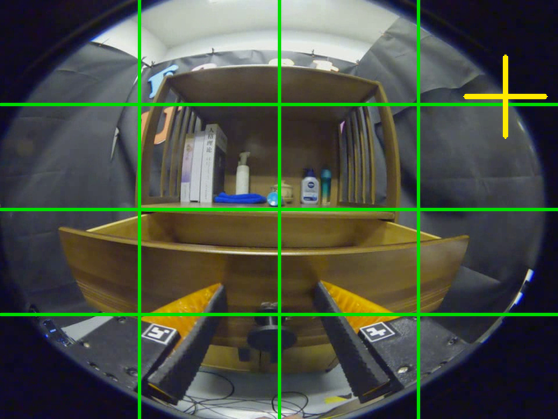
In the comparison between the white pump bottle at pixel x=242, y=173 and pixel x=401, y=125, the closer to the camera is the white pump bottle at pixel x=242, y=173.
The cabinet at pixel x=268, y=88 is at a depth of four hundred eight millimetres.
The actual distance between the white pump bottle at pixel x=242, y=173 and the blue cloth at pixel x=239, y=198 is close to one hundred thirty-one millimetres.
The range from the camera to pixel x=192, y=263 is one hundred twenty-seven millimetres.
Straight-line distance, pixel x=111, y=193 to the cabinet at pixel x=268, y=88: one thousand eighty-five millimetres.
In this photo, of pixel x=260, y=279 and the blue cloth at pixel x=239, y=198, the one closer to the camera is pixel x=260, y=279.
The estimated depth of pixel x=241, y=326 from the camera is one hundred thirty-seven millimetres.
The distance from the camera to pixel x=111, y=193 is seven hundred eighty-three millimetres.
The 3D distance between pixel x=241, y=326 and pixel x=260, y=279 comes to sixty-six millimetres.
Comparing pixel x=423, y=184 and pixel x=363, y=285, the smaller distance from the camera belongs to pixel x=363, y=285.
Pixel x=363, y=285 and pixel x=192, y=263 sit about one hundred forty-six millimetres from each other.
